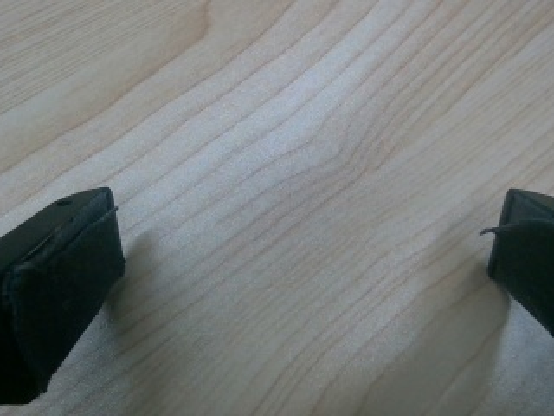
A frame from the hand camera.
Q: How far from the camera would you say pixel (x=461, y=392) is? Reply in plain English.
A: Measured from the camera, pixel (x=461, y=392) is 9 cm away.
Q: Checking: how far is pixel (x=198, y=212) from my camera right now? Reply in plain English.
A: Pixel (x=198, y=212) has a depth from the camera of 10 cm.
Q: Find the real distance, not the image one, between pixel (x=295, y=143) and pixel (x=198, y=212). Reply in plain English.
A: The straight-line distance between pixel (x=295, y=143) and pixel (x=198, y=212) is 3 cm.
Q: For the log: distance between pixel (x=215, y=363) and pixel (x=310, y=351)? Reply in plain English.
A: Measured point to point, pixel (x=215, y=363) and pixel (x=310, y=351) are 2 cm apart.
